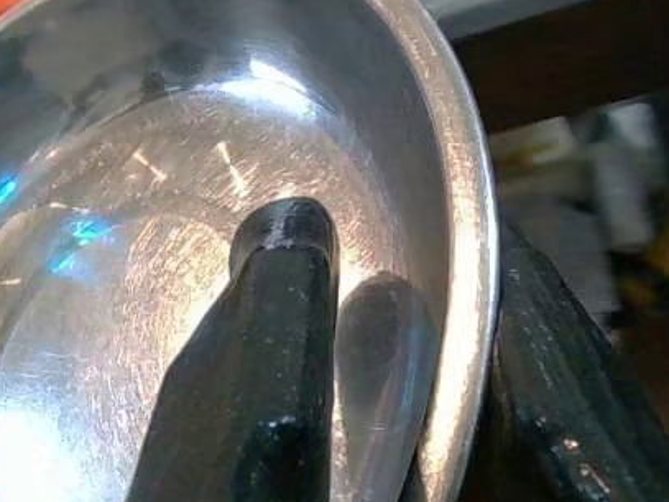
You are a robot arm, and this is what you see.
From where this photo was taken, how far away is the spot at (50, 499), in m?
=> 0.135 metres
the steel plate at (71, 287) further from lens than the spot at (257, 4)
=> yes
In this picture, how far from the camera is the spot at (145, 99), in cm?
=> 16.9 centimetres
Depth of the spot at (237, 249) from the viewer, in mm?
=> 92 millimetres
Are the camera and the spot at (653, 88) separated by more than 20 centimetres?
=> yes
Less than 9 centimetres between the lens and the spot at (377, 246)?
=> no
